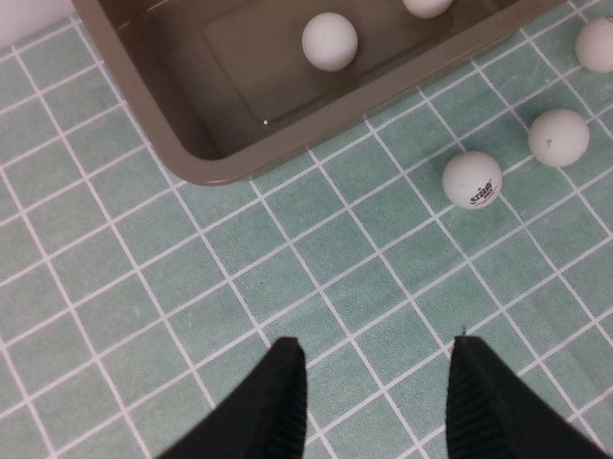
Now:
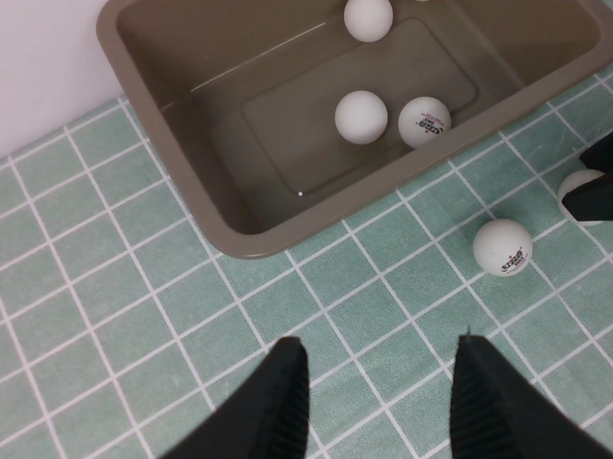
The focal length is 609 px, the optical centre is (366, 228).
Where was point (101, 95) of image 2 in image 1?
[52, 13]
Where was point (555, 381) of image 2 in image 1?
[520, 312]
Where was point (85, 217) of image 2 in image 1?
[37, 142]
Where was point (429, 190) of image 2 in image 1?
[399, 121]
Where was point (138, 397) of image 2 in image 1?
[97, 328]
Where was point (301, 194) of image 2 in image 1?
[266, 122]
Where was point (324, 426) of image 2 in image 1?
hidden
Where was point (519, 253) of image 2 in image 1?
[488, 185]
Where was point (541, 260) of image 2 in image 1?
[509, 194]
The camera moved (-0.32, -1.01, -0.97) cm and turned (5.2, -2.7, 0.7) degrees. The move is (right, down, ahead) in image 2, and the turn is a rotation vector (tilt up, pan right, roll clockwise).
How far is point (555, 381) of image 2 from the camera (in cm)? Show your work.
Same point in image 1: (520, 312)
Lens distortion: small
Without the rotation = (520, 312) rotated by (-5.2, 2.7, -0.7) degrees = (555, 369)
Parallax in y = 369 - 381 = -12 px
Pixels from centre = 369 - 228 = 141 px
Depth = (focal length * move down - pixels from centre * move ahead) / parallax = (609 * (-1.01) - 141 * (-0.97)) / (-12) = (-615.09 - (-136.77)) / (-12) = -478.32 / (-12) = 39.9 cm
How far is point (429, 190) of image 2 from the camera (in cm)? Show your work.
Same point in image 1: (399, 121)
Lens distortion: small
Without the rotation = (399, 121) rotated by (-5.2, 2.7, -0.7) degrees = (426, 176)
Parallax in y = 176 - 190 = -14 px
Pixels from centre = 176 - 228 = -52 px
Depth = (focal length * move down - pixels from centre * move ahead) / parallax = (609 * (-1.01) - (-52) * (-0.97)) / (-14) = (-615.09 - 50.44) / (-14) = -665.53 / (-14) = 47.5 cm
